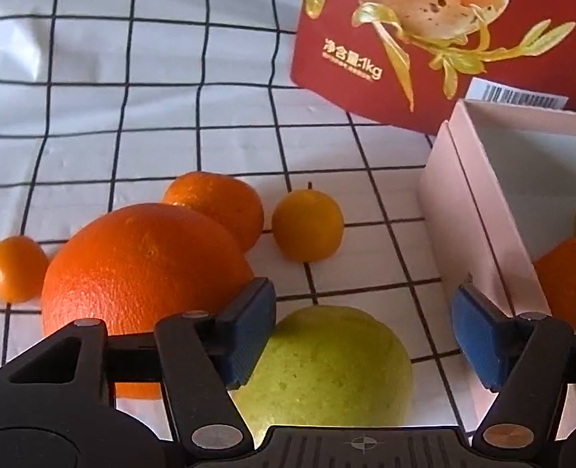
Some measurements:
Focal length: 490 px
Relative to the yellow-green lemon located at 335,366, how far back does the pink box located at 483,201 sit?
46 mm
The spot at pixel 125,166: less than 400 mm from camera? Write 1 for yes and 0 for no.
1
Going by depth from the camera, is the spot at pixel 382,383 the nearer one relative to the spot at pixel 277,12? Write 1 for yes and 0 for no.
1
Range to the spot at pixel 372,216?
259 mm
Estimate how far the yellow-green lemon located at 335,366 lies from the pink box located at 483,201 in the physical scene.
97 mm
